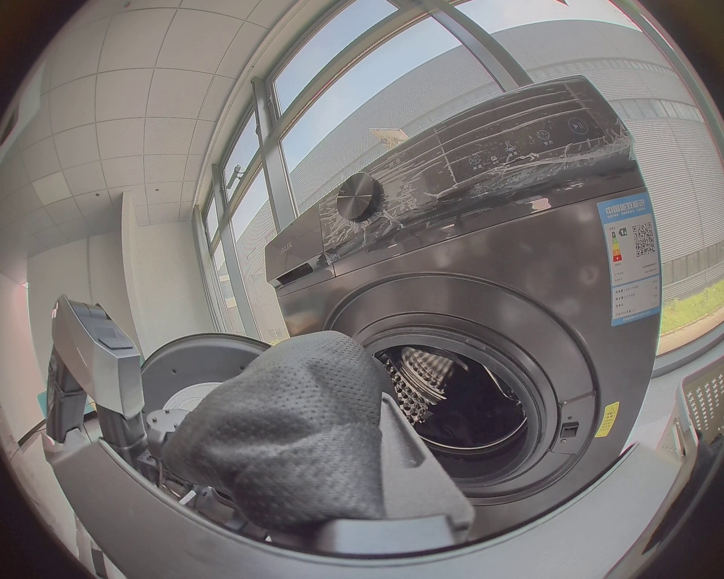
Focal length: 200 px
<question>Point (301, 250) — depth (meters)? Leave out the unit.</question>
<answer>0.308</answer>
<question>Point (243, 357) — depth (meters)? Leave out the unit.</question>
<answer>0.290</answer>
<question>Point (517, 264) — depth (meters)? Leave out the unit.</question>
<answer>0.145</answer>
<question>Point (375, 131) — depth (meters)? Leave out the unit.</question>
<answer>0.840</answer>
<question>Point (295, 118) — depth (meters)? Leave out the unit.</question>
<answer>1.144</answer>
<question>Point (241, 260) — depth (meters)? Leave out the unit.</question>
<answer>2.185</answer>
<question>How long would a straight line from point (413, 220) to point (295, 118) be (meters)? Leave out the unit.</question>
<answer>1.655</answer>
